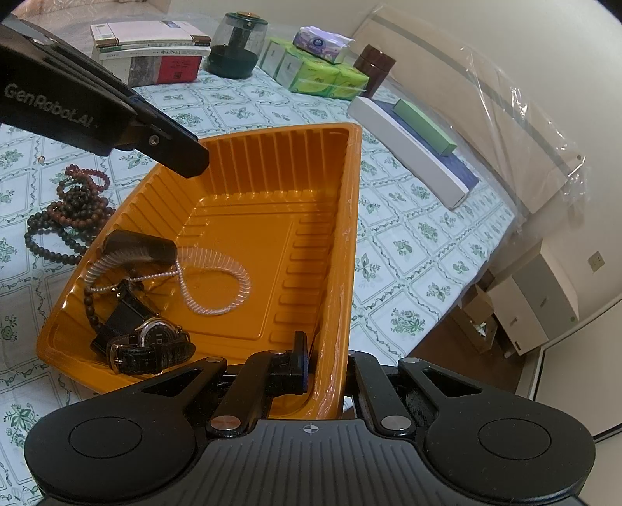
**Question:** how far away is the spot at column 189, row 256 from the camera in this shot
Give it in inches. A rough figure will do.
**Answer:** approx. 10 inches

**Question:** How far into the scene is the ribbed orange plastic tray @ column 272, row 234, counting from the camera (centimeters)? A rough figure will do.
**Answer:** approx. 26 centimeters

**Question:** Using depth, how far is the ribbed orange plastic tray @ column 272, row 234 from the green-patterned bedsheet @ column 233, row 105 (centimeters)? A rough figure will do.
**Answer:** approx. 36 centimeters

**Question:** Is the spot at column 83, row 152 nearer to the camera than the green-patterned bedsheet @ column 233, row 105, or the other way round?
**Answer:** the spot at column 83, row 152

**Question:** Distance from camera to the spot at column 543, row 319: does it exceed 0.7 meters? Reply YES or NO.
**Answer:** YES

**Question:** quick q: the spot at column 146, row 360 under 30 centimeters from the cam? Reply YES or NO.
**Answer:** YES

